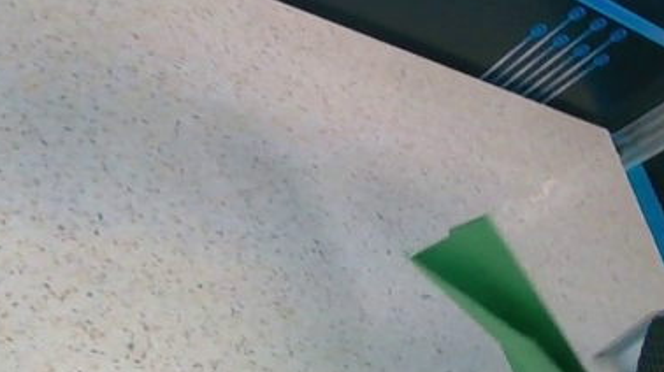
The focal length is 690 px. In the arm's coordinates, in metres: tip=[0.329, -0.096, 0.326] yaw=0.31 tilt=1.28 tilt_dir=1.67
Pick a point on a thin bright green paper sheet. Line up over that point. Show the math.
Thin bright green paper sheet: at (473, 265)
Going straight down, the gripper lands: below the image
Gap right in the image ≈ 0.214 m
Gap up in the image ≈ 0.149 m
Image right, in the arm's axes = (cos(yaw), sin(yaw)) = (cos(0.31), sin(0.31)) = (0.952, 0.305)
Image up, in the arm's axes = (-sin(yaw), cos(yaw)) = (-0.305, 0.952)
Move = gap right · image right + gap up · image up = 0.214 · (0.952, 0.305) + 0.149 · (-0.305, 0.952) = (0.158, 0.207) m
New position = tip + move = (0.329, -0.096) + (0.158, 0.207) = (0.487, 0.111) m
Distance to move = √(0.158² + 0.207²) = 0.260 m
Lined up already (within 0.02 m)? 0.260 ≥ 0.02, so no
